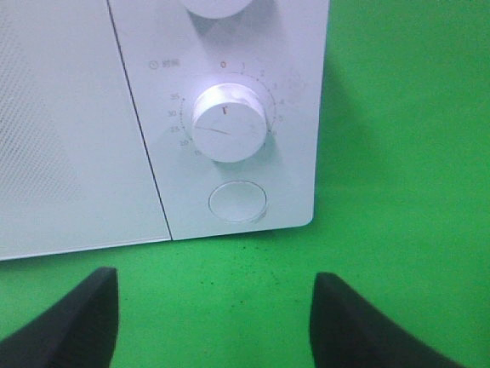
1. What does the round door button at pixel [239, 204] measure across? Answer in centimeters. Format: JSON
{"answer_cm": 3.5}
2. What's the distance from my viewpoint to the round door button at pixel [239, 204]? Answer in centimeters. Format: JSON
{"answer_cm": 25.5}
3. will need to grip the timer dial at pixel [230, 122], how wide is it
Answer in centimeters. Format: JSON
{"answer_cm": 3.5}
